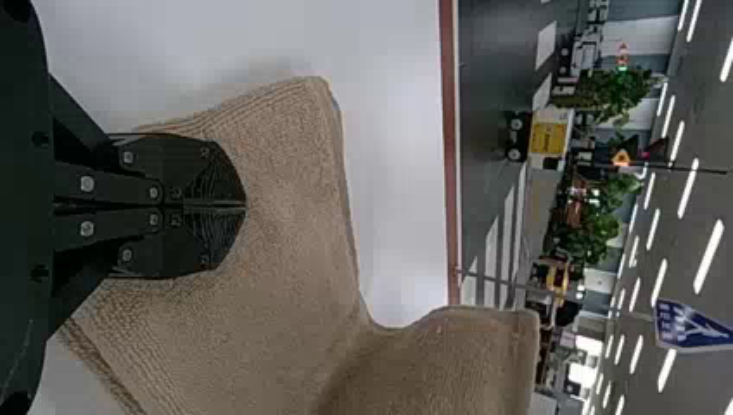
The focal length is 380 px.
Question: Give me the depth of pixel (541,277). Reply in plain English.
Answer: Its depth is about 25.5 ft.

